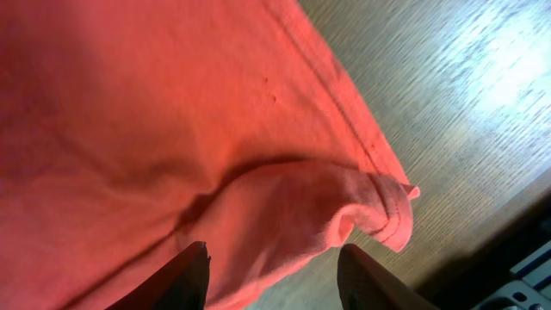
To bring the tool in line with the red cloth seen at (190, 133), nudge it left.
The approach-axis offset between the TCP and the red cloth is one hundred four millimetres.
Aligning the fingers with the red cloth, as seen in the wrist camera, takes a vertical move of six millimetres up.
